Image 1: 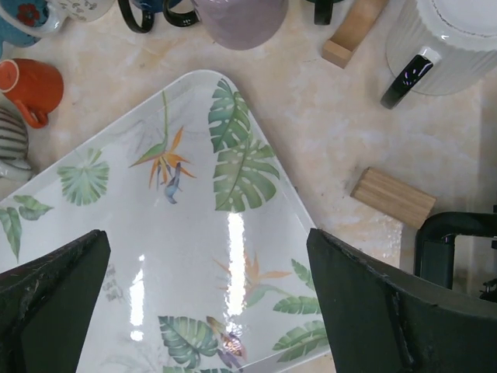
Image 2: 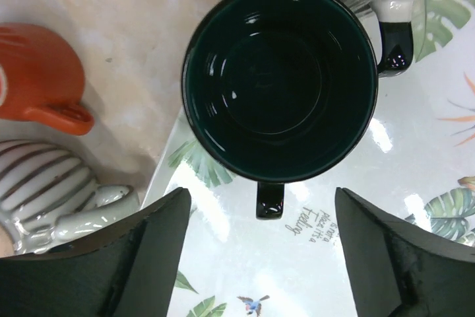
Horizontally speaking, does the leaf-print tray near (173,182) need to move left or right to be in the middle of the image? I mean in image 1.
Right
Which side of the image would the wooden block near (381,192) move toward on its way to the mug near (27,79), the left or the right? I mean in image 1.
Left
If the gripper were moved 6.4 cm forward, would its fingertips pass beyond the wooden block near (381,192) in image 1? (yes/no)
No
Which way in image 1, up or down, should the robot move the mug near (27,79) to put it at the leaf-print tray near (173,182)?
Down
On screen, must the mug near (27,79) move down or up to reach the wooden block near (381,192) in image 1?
Down
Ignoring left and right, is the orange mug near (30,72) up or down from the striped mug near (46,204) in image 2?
Up
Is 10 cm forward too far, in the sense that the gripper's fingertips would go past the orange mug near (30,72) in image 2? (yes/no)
Yes
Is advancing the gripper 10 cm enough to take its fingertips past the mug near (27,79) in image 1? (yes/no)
No
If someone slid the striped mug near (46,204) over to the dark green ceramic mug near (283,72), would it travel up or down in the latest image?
Up
